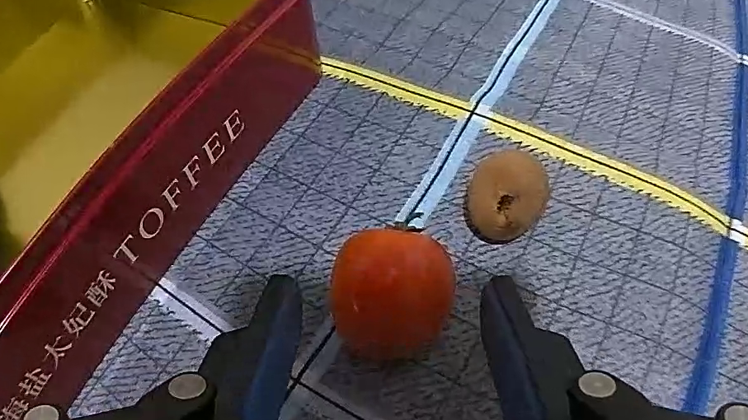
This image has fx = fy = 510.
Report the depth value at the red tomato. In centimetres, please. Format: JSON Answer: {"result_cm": 11.5}
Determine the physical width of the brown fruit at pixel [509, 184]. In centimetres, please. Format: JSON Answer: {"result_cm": 2.4}
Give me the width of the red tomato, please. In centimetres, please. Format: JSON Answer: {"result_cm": 3.0}
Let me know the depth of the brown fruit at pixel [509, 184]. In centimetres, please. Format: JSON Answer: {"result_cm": 13.9}
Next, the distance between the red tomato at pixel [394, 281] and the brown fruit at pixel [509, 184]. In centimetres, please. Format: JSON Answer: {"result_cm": 4.5}
